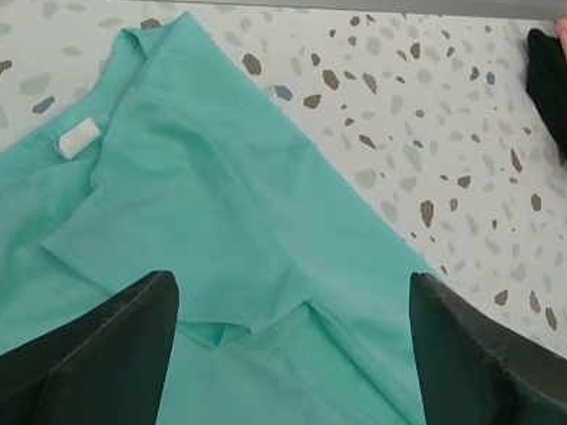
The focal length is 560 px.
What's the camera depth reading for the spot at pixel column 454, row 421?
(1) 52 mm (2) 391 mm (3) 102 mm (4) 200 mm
3
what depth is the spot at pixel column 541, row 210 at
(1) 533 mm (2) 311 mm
1
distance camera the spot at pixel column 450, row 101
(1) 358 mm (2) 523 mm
2
